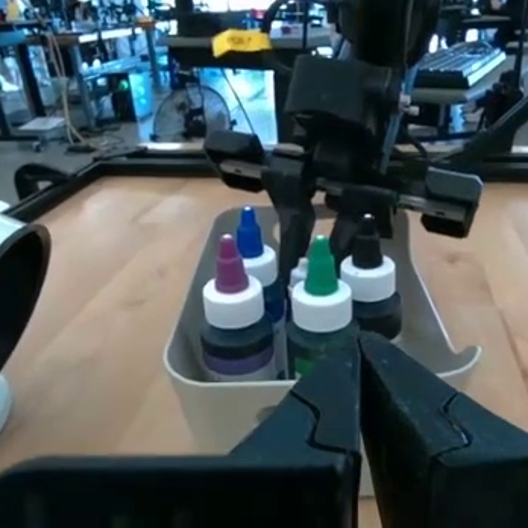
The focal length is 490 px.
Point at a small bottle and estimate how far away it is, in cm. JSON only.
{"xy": [235, 330], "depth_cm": 22.8}
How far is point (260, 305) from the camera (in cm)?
23.0
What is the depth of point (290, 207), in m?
0.311
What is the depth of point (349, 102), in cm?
26.5
